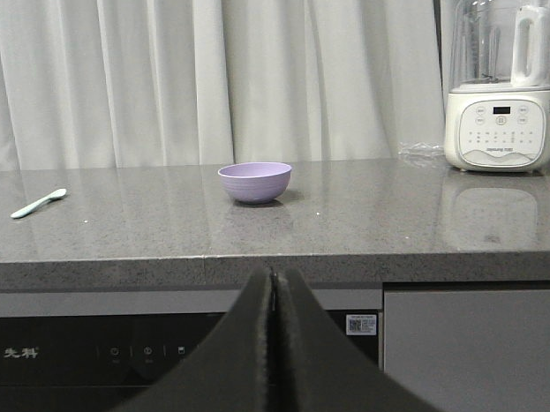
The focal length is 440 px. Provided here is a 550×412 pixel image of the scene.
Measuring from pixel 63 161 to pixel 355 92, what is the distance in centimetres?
82.8

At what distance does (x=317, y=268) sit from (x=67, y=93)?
95.3 cm

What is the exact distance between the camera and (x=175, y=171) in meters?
1.105

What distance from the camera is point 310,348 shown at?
3.10 inches

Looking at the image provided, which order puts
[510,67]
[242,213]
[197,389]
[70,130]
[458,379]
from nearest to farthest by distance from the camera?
[197,389] → [458,379] → [242,213] → [510,67] → [70,130]

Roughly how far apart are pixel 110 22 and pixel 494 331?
107.5cm

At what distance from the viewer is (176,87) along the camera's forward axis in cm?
114.0

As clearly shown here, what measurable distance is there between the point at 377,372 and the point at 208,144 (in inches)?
44.57

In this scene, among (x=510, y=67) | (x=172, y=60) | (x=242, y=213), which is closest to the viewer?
(x=242, y=213)

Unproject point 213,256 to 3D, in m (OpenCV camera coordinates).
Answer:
(-0.079, 0.064, 0.560)

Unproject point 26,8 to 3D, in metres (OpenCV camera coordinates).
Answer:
(-0.643, -0.514, 1.121)

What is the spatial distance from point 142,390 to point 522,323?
0.524 metres

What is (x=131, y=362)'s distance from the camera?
62.6 cm

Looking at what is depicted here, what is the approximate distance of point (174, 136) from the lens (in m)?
1.172

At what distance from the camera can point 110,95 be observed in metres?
1.144

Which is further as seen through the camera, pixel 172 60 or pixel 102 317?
pixel 172 60

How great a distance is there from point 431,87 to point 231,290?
2.665 feet

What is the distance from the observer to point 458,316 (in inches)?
22.61

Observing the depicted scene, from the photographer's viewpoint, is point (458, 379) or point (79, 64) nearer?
point (458, 379)

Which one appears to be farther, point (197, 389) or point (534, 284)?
point (534, 284)

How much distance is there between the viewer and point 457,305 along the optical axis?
1.870ft

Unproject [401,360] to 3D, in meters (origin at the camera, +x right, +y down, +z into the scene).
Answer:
(0.170, 0.208, 0.600)

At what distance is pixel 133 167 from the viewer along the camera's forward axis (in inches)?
47.37
